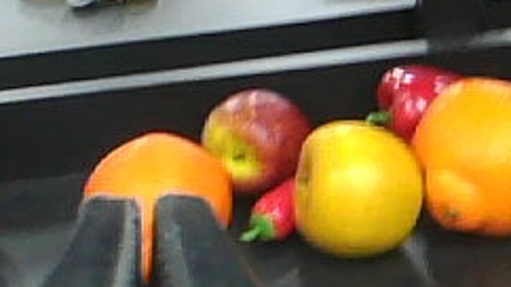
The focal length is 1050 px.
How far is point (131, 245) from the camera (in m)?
0.102
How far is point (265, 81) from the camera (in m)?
0.811
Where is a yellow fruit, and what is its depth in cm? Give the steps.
Pixel: (362, 190)
Endpoints: (358, 121), (358, 256)
Apparent size = 256 - 121 = 135 px
Real size: about 8.4 cm
Depth = focal length * real size / apparent size = 1050 * 8.4 / 135 = 65.3 cm
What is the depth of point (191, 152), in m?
0.671
